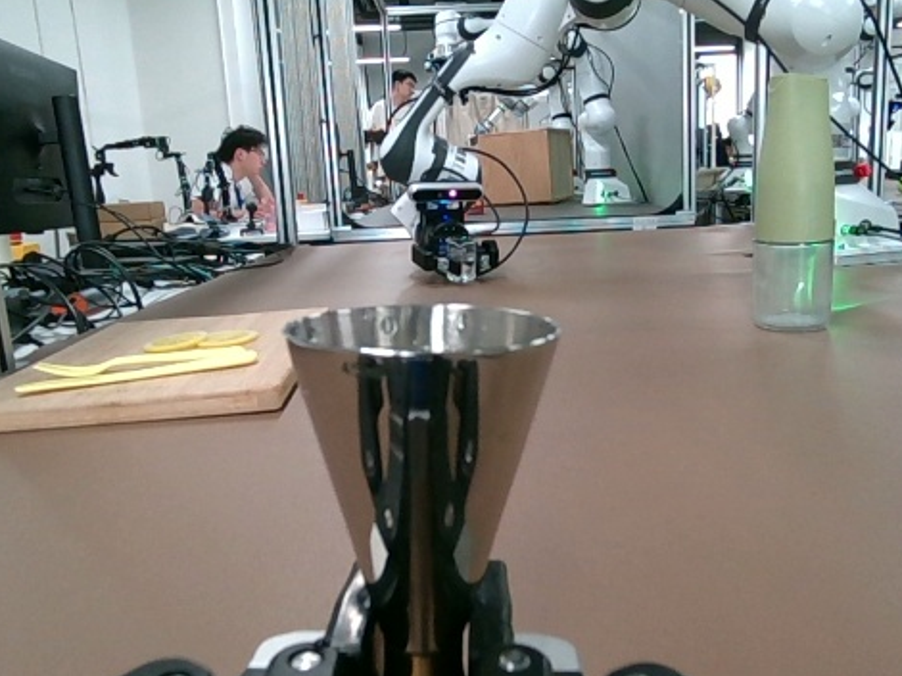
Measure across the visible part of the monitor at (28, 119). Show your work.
Real span ~ 30.7 cm
Opposite edges: (16, 46), (46, 229)
Span in pixels = sqrt((46 - 16)**2 + (229 - 46)**2) = 185 px
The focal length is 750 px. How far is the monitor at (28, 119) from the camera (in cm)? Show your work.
Distance from the camera = focal length * real span / span in pixels = 750 * 30.7 / 185 = 124.5 cm
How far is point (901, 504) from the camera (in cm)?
34.5
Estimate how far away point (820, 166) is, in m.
0.675
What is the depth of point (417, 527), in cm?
11.4
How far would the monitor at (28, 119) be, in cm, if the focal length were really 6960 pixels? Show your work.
Distance from the camera = focal length * real span / span in pixels = 6960 * 30.7 / 185 = 1155.0 cm
